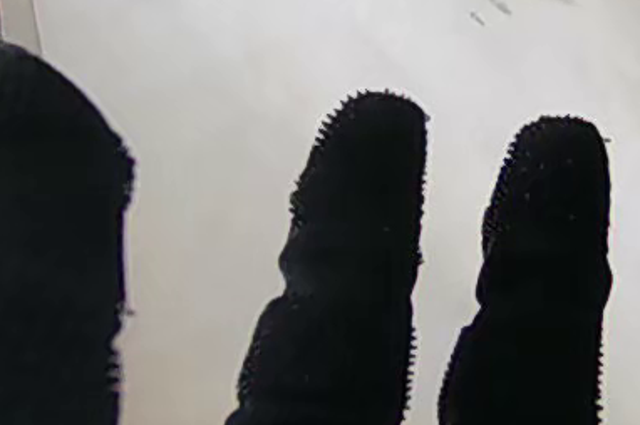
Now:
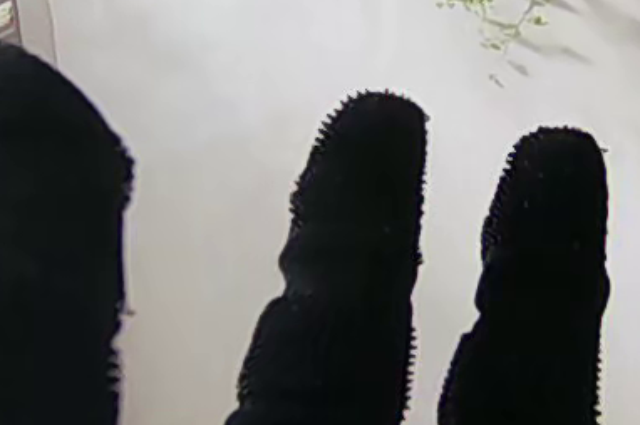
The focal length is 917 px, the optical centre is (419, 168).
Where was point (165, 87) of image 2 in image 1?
[139, 18]
